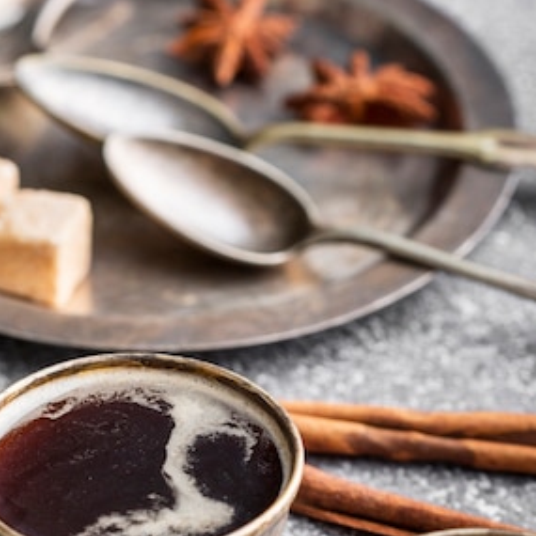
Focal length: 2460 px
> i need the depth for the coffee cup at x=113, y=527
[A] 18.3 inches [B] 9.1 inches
[A] 18.3 inches
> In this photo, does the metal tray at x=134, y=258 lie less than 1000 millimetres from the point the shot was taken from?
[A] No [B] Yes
[B] Yes
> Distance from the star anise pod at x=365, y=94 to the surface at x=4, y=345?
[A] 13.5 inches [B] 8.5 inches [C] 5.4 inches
[C] 5.4 inches
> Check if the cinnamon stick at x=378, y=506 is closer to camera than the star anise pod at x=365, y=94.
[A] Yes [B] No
[A] Yes
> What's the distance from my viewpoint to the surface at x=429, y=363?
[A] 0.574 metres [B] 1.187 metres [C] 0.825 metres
[A] 0.574 metres
